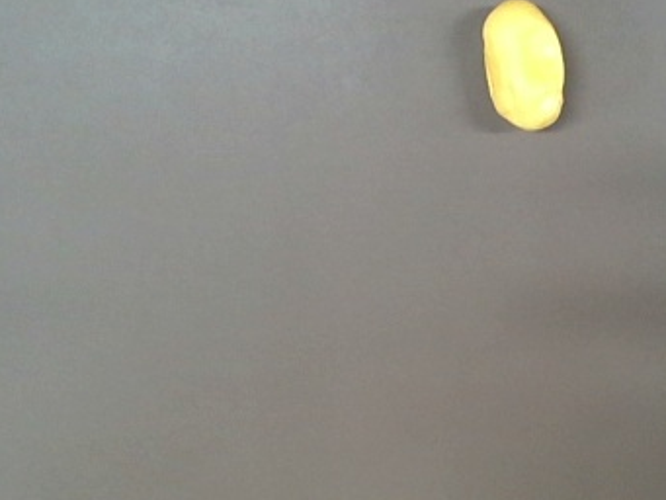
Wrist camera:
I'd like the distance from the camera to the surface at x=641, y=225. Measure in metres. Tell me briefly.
It's about 0.574m away.
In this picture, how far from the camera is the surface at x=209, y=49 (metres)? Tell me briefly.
Somewhere near 0.610m.
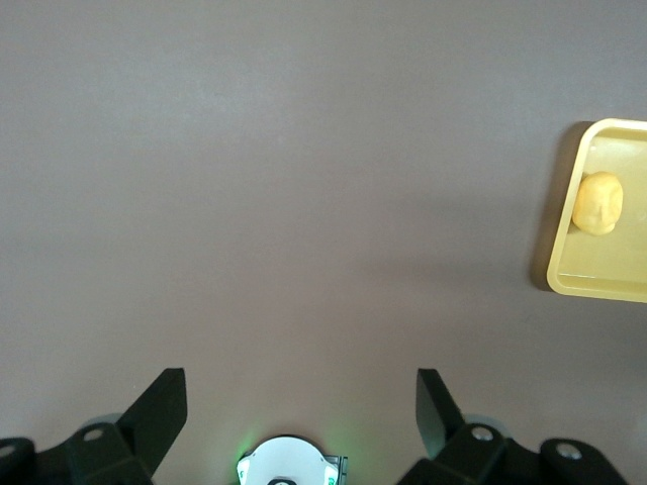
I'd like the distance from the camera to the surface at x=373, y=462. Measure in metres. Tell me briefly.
It's about 0.716m away.
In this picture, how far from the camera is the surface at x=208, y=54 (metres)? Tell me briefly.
Somewhere near 0.558m.
